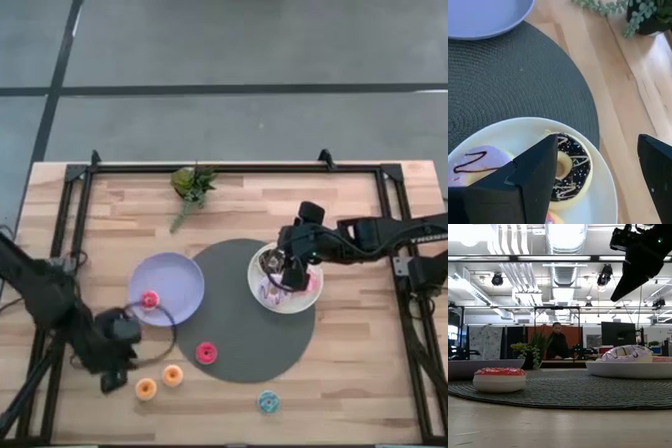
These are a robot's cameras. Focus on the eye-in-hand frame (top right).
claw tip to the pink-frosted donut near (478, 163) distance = 14.4 cm
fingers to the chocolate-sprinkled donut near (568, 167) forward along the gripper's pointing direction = 8.9 cm
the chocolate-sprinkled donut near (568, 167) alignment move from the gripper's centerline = 2.7 cm left, 7.8 cm down
